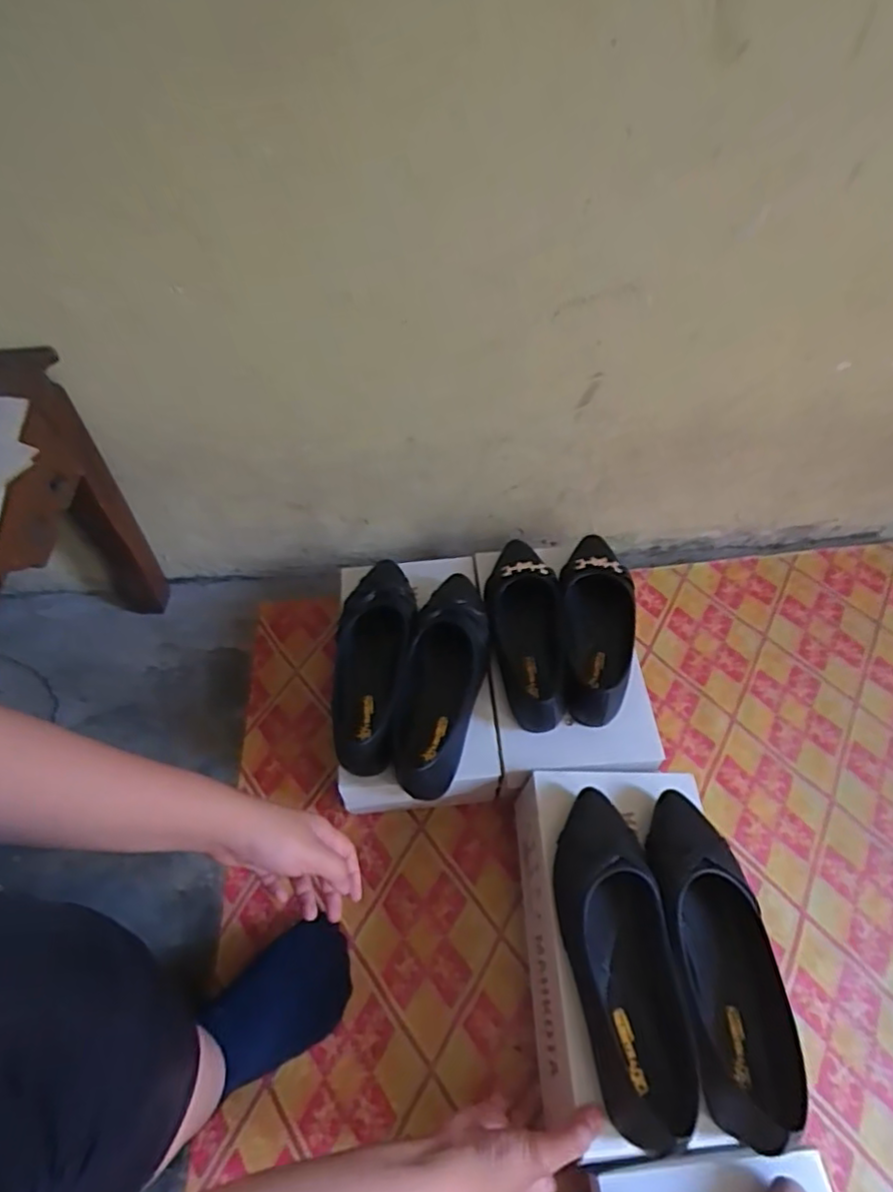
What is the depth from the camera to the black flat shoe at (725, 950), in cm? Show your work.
Edge pixels: (678, 792), (765, 1155)
Actual size parallel to the image plane ≈ 30.8 cm
Apparent size = √((765 - 678)² + (1155 - 792)²) = 373 px
Focal length ≈ 640 px
Depth = focal length × actual size / apparent size = 640 × 30.8 / 373 = 52.8 cm
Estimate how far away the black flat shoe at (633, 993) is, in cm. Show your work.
Edge pixels: (584, 788), (665, 1154)
Actual size parallel to the image plane ≈ 30.3 cm
Apparent size = √((665 - 584)² + (1154 - 788)²) = 375 px
Depth = focal length × actual size / apparent size = 640 × 30.3 / 375 = 51.7 cm
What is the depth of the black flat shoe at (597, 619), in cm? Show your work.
Edge pixels: (594, 535), (603, 726)
Actual size parallel to the image plane ≈ 21.1 cm
Apparent size = √((603 - 594)² + (726 - 535)²) = 191 px
Depth = focal length × actual size / apparent size = 640 × 21.1 / 191 = 70.7 cm
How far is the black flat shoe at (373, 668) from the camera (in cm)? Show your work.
Edge pixels: (389, 560), (350, 774)
Actual size parallel to the image plane ≈ 23.4 cm
Apparent size = √((389 - 350)² + (774 - 560)²) = 218 px
Depth = focal length × actual size / apparent size = 640 × 23.4 / 218 = 68.7 cm
